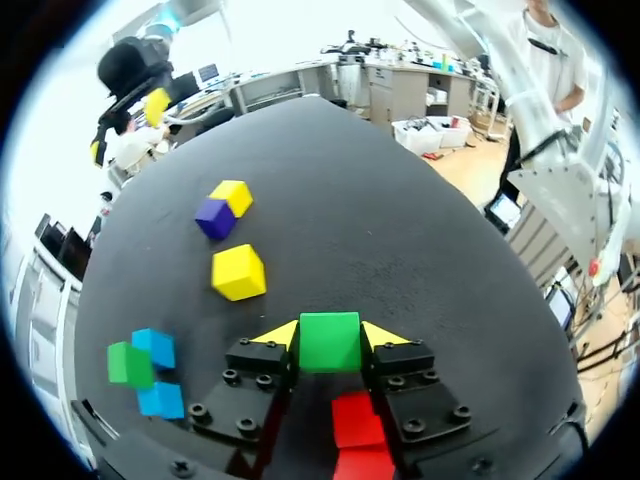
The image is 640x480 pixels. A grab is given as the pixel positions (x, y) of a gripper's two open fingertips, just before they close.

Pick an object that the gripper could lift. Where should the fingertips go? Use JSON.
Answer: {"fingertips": [[212, 245], [255, 190]]}

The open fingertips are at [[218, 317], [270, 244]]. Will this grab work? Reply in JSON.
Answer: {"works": true}

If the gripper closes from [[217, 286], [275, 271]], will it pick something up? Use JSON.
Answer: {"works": true}

